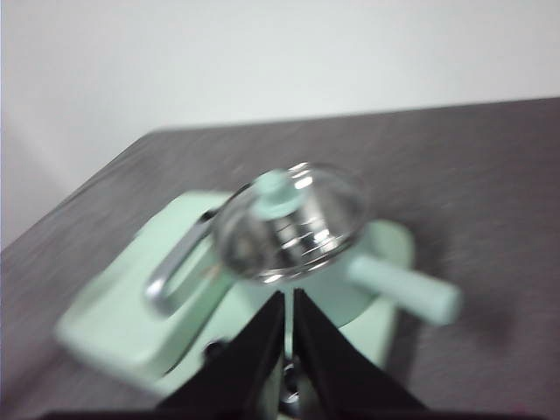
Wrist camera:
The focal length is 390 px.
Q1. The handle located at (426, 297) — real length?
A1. 8.9 centimeters.

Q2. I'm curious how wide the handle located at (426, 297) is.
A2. 2.8 centimeters.

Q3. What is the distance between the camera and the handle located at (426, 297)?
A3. 28.9 centimeters.

